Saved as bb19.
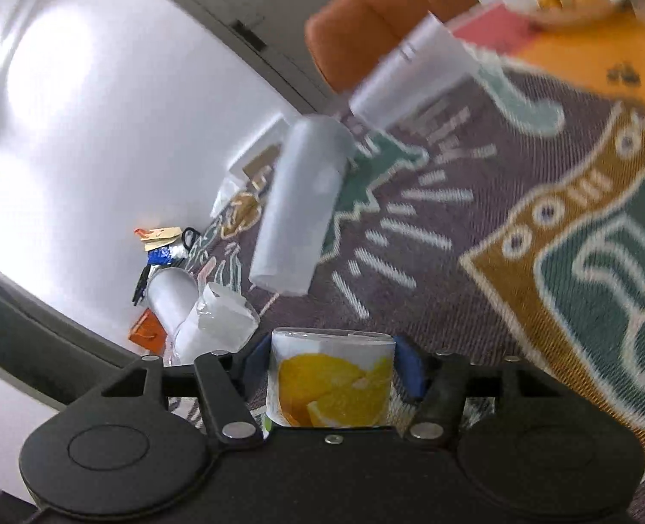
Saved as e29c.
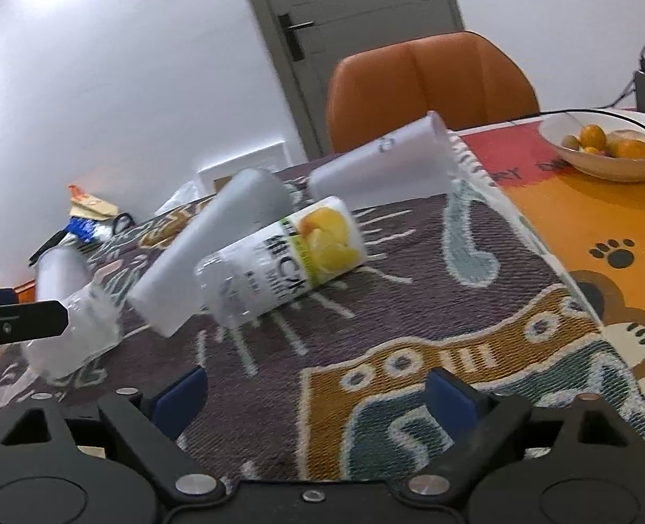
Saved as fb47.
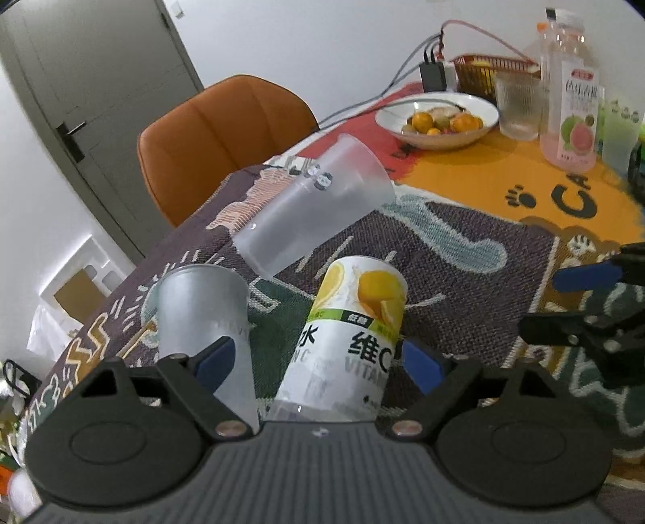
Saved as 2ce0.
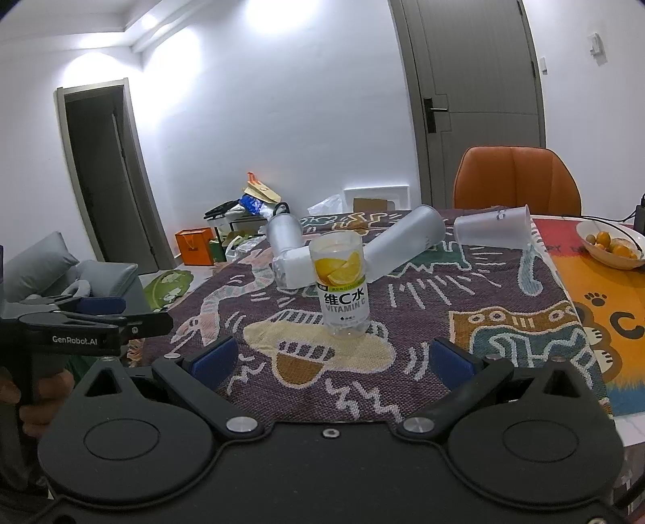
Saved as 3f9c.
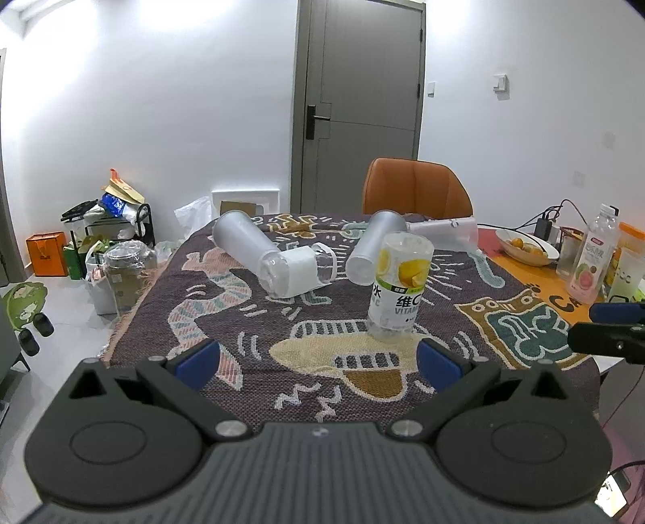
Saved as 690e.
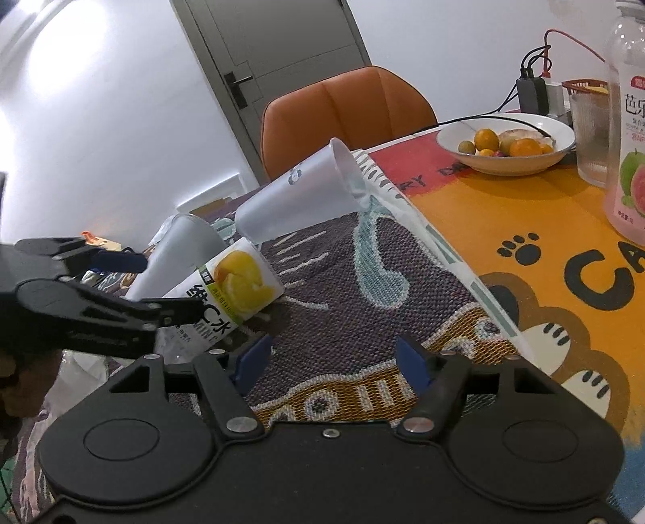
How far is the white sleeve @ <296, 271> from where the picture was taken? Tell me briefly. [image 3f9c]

The camera is separated from the white sleeve @ <296, 271> by 410 mm.

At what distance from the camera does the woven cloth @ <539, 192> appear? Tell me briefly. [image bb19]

The camera is separated from the woven cloth @ <539, 192> by 168 mm.

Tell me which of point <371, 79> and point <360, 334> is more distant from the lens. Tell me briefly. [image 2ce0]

Looking at point <371, 79> and point <360, 334>, the one further back is point <371, 79>.

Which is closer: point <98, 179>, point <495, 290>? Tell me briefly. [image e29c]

Of point <98, 179> and point <495, 290>, nearest the camera position is point <495, 290>.

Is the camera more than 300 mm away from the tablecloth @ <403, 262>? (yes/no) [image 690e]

No.

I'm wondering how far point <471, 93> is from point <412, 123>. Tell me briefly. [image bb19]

Between point <412, 123> and point <471, 93>, the distance is 75 mm.

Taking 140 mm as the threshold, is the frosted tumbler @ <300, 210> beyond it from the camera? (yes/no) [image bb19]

Yes.

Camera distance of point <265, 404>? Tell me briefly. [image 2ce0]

From the lens, point <265, 404> is about 294 mm away.

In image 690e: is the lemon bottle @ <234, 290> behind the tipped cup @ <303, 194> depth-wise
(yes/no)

No.

